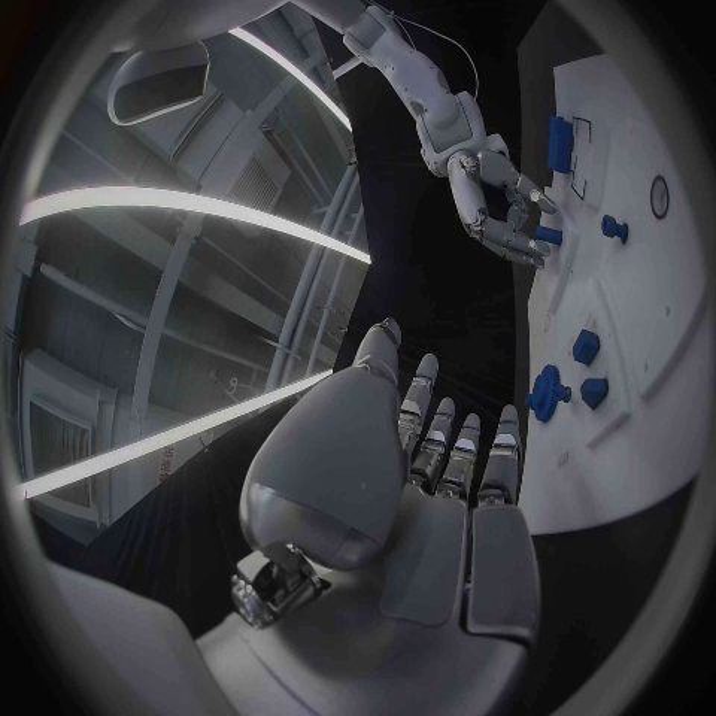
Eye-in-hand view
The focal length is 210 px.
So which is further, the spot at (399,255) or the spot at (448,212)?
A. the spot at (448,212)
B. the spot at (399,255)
B
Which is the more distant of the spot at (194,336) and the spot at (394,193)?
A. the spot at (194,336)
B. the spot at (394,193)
A
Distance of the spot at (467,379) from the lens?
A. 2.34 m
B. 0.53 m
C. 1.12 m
C
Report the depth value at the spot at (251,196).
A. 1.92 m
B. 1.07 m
A
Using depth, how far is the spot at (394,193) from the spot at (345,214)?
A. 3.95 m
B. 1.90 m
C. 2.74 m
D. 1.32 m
B
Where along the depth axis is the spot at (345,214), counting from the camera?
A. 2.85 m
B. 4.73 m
A
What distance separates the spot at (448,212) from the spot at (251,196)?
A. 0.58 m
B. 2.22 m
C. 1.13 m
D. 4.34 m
B
